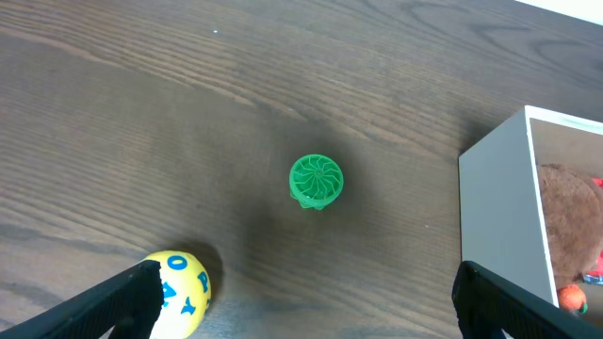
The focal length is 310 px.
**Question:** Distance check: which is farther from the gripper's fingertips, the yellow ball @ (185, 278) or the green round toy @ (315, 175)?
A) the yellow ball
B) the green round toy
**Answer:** B) the green round toy

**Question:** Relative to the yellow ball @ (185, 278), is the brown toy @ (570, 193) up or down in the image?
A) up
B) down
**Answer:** A) up

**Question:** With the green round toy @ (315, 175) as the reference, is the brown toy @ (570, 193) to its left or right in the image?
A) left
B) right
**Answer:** B) right

